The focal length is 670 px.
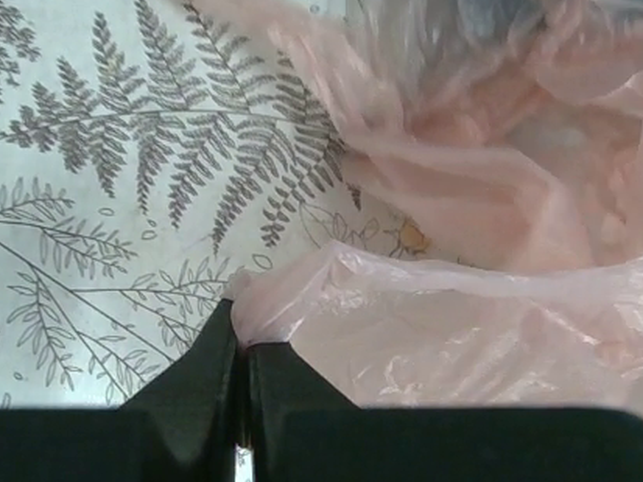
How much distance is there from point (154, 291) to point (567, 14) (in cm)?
16.8

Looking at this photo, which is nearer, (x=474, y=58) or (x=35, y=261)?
(x=35, y=261)

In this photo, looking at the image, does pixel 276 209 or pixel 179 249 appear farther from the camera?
pixel 276 209

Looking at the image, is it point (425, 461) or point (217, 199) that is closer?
point (425, 461)

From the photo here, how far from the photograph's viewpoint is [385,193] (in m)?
0.266

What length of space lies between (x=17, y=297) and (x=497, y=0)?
0.195 metres

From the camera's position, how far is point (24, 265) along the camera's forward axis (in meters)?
0.203

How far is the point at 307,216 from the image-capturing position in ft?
0.864

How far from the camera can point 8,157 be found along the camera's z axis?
0.655 feet

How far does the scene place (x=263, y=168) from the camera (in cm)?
25.2

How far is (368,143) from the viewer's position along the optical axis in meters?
0.262

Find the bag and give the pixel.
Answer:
(589, 182)

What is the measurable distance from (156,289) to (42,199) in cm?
4.9

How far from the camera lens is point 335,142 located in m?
0.271

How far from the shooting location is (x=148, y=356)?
0.227 m

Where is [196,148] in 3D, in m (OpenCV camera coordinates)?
(-0.045, -0.033, 0.236)

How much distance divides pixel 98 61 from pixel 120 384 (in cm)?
10.9

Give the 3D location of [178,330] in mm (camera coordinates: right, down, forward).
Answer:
(-51, 31, 233)
